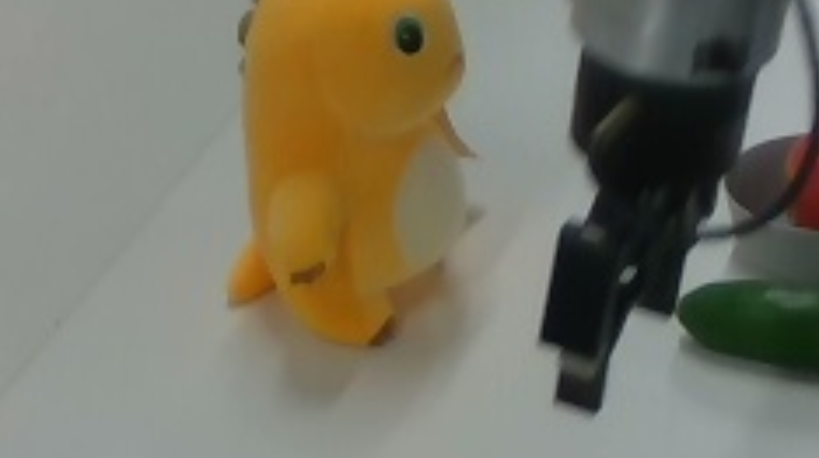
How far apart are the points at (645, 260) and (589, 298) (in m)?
0.042
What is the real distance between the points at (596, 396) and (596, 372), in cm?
1.3
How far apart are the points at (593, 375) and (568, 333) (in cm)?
3.7
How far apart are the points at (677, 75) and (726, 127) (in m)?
0.035
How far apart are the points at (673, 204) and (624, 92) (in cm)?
8.4
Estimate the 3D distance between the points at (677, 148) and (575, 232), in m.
0.054
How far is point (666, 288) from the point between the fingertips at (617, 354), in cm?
4.6
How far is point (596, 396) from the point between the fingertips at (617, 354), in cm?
5.2
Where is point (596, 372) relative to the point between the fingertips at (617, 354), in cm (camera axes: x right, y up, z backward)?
-1.6, -0.9, 5.3
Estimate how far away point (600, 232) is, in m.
0.888
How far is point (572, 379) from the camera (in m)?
0.939
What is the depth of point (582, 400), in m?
0.942
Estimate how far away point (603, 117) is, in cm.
88.6
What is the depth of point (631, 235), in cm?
90.4
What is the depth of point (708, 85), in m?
0.876
